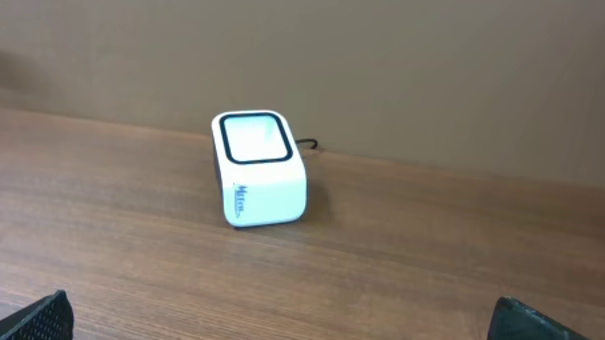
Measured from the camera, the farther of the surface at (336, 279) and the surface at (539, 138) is the surface at (539, 138).
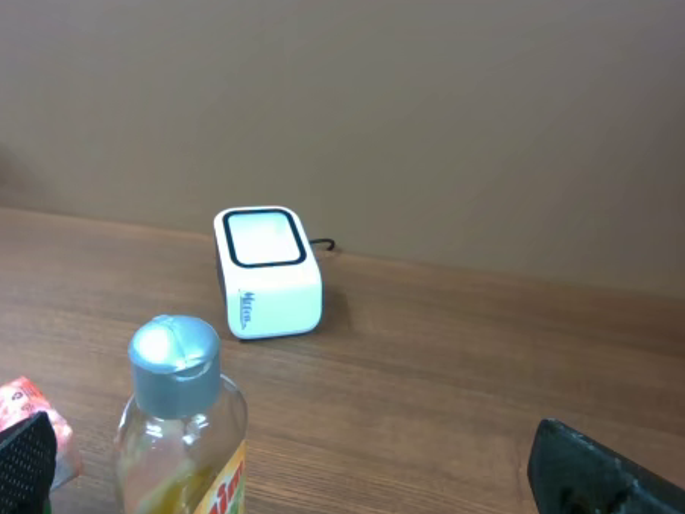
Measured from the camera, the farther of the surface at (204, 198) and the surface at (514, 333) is the surface at (204, 198).
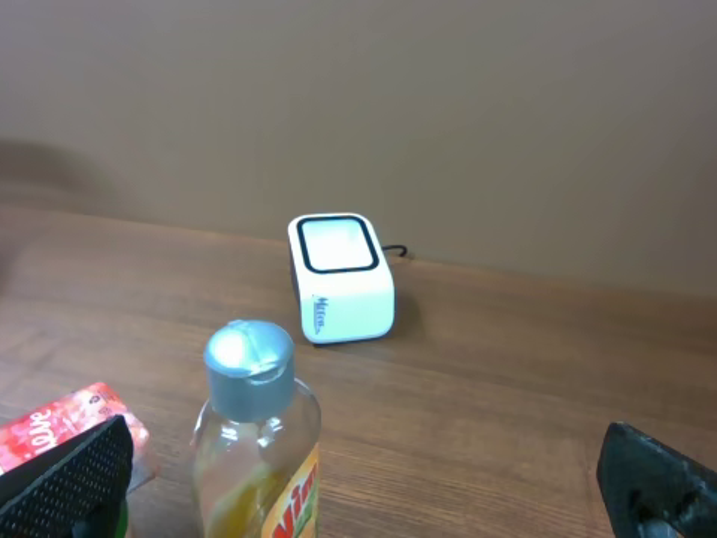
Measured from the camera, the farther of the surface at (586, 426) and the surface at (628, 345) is the surface at (628, 345).
